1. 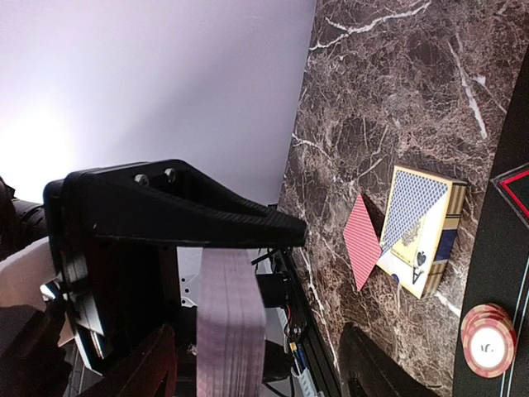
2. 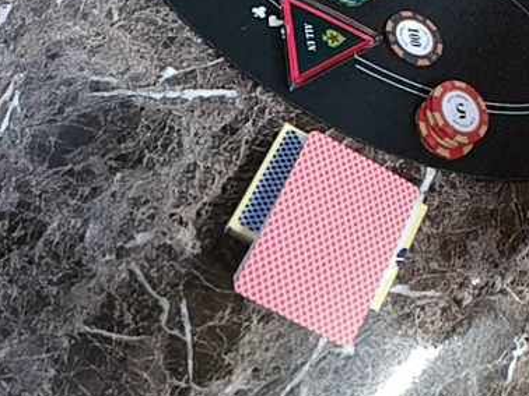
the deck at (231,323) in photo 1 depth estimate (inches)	2.2
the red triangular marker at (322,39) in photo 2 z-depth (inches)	11.1
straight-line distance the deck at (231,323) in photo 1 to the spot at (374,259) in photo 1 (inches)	8.6
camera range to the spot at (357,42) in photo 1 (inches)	11.6
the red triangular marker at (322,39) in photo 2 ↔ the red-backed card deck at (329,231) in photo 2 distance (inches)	4.9
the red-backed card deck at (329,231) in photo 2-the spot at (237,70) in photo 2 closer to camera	red-backed card deck at (329,231) in photo 2
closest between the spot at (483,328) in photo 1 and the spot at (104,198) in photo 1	spot at (104,198) in photo 1
